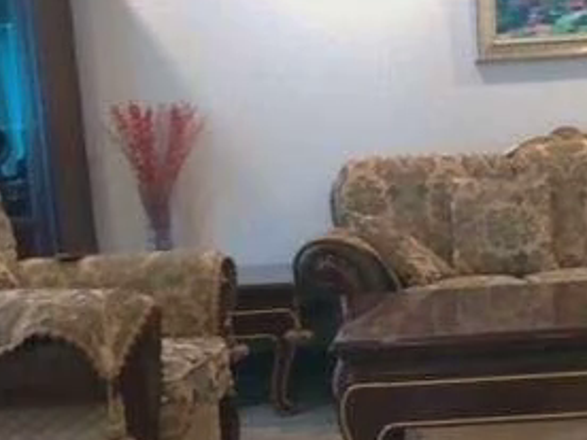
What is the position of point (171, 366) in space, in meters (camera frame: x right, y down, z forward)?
(-0.284, 0.347, 1.993)

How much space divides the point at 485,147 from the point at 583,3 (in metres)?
0.766

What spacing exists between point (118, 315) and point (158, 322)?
0.139 meters

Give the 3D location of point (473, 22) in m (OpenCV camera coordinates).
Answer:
(0.811, -0.883, 3.808)

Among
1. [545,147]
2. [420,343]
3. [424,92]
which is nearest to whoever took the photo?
[420,343]

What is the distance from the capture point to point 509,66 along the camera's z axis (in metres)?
3.797

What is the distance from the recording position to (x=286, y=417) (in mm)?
3106

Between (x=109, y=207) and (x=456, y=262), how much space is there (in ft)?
5.435

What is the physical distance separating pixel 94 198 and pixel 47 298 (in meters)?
2.515

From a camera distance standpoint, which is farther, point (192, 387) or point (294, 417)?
point (294, 417)

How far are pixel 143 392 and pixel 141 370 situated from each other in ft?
0.163

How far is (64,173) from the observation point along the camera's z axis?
380.4 centimetres

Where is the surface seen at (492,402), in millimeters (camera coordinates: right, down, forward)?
(435, 400, 1777)

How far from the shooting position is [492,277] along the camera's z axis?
327.2 cm

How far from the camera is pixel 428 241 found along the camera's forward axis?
350.6 centimetres

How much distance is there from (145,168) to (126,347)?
231.2 centimetres

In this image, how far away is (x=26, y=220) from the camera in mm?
3708

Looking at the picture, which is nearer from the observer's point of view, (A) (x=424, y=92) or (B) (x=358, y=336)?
(B) (x=358, y=336)

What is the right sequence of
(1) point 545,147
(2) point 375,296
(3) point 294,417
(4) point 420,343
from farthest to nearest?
1. (1) point 545,147
2. (3) point 294,417
3. (2) point 375,296
4. (4) point 420,343

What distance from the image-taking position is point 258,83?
12.925ft

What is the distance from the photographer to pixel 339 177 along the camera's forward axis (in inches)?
144.25

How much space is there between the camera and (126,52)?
4014 millimetres

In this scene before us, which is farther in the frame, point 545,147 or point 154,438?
point 545,147
